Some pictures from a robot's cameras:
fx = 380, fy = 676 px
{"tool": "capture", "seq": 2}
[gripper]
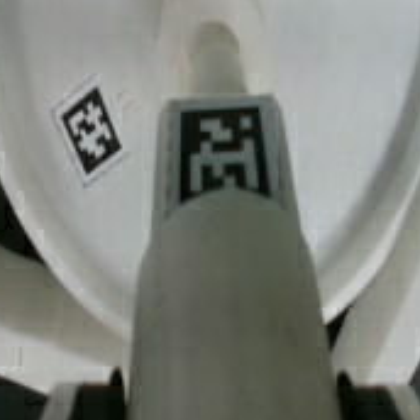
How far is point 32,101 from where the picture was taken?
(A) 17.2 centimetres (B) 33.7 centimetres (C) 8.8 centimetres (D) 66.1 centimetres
A

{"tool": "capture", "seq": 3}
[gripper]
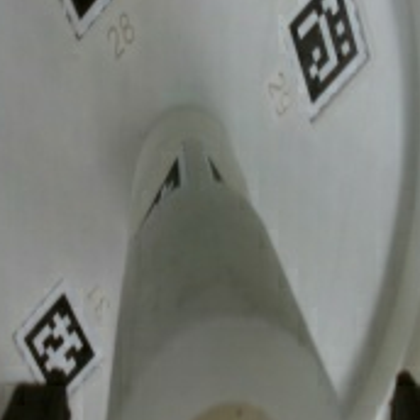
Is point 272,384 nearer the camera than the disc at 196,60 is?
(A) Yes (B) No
A

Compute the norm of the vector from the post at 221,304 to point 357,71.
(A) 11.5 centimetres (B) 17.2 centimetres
A

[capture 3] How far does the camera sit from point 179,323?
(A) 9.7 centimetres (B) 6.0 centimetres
B

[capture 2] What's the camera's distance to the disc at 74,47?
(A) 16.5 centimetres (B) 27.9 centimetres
A

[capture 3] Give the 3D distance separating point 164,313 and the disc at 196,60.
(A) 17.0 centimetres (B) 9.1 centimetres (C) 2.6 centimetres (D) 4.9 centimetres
B

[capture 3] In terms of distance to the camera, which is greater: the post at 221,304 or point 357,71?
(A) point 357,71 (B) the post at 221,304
A

